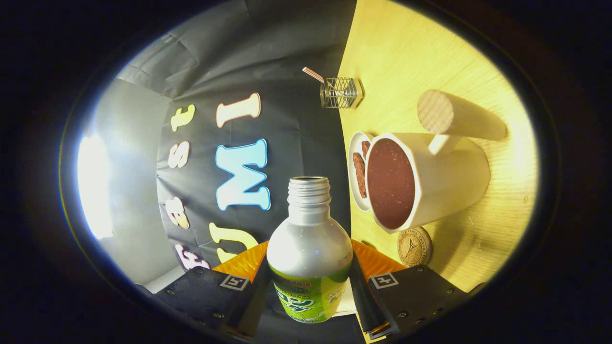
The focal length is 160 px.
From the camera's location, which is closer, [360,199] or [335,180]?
[360,199]

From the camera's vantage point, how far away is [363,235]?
387mm

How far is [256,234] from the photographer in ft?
2.12

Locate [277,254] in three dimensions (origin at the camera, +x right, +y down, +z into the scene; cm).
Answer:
(-2.3, 6.0, 9.4)

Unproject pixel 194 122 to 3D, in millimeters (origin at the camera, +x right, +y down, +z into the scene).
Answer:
(-723, -398, 718)

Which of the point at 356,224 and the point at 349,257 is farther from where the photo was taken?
the point at 356,224

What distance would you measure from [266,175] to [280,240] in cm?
58.4

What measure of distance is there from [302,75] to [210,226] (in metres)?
1.05

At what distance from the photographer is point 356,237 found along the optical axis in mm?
456

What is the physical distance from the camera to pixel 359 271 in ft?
0.27

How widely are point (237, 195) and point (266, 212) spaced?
0.534 feet

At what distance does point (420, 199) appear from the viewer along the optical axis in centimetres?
6.2

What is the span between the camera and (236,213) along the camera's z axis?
2.165ft

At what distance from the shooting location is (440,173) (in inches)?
2.45

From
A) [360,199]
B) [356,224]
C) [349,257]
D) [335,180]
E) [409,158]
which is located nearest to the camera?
[409,158]

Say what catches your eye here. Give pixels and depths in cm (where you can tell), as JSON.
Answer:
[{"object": "bottle", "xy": [309, 251], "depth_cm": 8.9}, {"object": "round cork coaster", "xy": [414, 246], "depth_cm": 16.2}, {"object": "wire basket", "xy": [342, 92]}, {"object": "table", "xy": [406, 47]}, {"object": "small white dish", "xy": [355, 167], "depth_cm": 39.2}, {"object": "white cup", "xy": [430, 179], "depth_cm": 6.2}]

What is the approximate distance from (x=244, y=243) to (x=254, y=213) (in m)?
0.20

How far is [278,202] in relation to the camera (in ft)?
2.12
